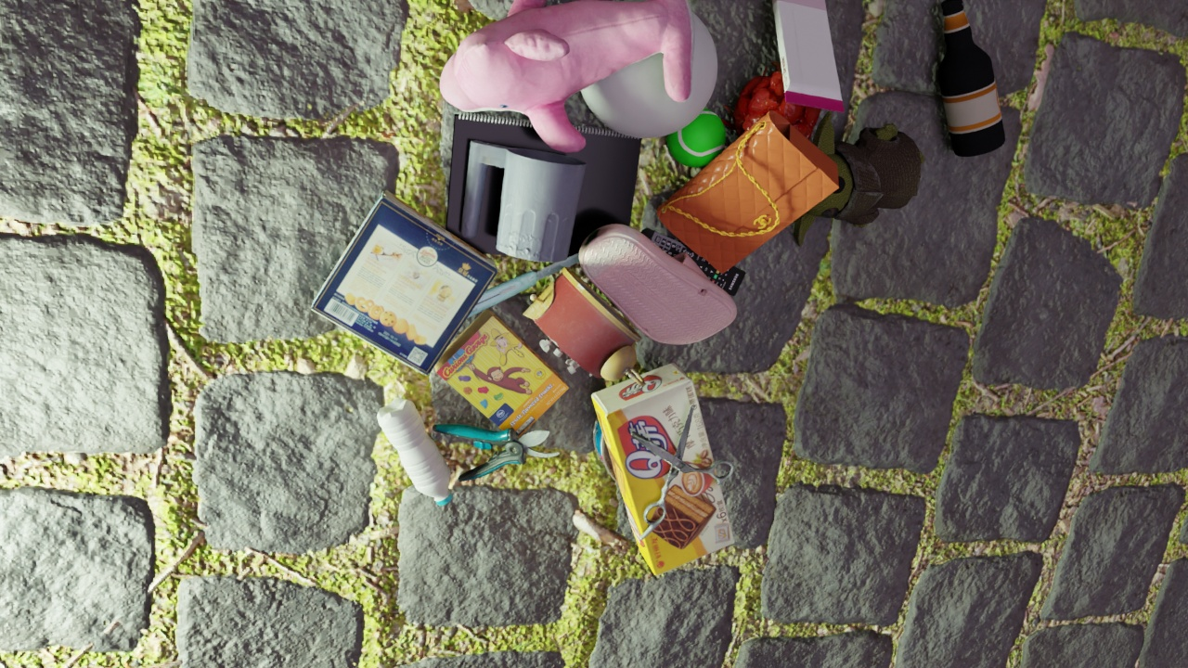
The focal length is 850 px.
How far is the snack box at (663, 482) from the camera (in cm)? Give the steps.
Edge pixels: (635, 375), (700, 557)
Real size parallel to the image plane ~ 22.8 cm
Apparent size = sqrt((700 - 635)**2 + (557 - 375)**2) = 193 px
Distance = focal length * real size / apparent size = 850 * 22.8 / 193 = 100.4 cm
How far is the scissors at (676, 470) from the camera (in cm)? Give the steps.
Edge pixels: (644, 519), (732, 463)
Real size parallel to the image plane ~ 11.8 cm
Apparent size = sqrt((732 - 644)**2 + (519 - 463)**2) = 104 px
Distance = focal length * real size / apparent size = 850 * 11.8 / 104 = 96.4 cm
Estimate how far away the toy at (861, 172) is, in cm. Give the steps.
Edge pixels: (795, 241), (914, 141)
Real size parallel to the image plane ~ 18.1 cm
Apparent size = sqrt((914 - 795)**2 + (241 - 141)**2) = 155 px
Distance = focal length * real size / apparent size = 850 * 18.1 / 155 = 99.3 cm
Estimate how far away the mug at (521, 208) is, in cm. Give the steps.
Edge pixels: (463, 195), (576, 212)
Real size parallel to the image plane ~ 12.1 cm
Apparent size = sqrt((576 - 463)**2 + (212 - 195)**2) = 114 px
Distance = focal length * real size / apparent size = 850 * 12.1 / 114 = 90.2 cm
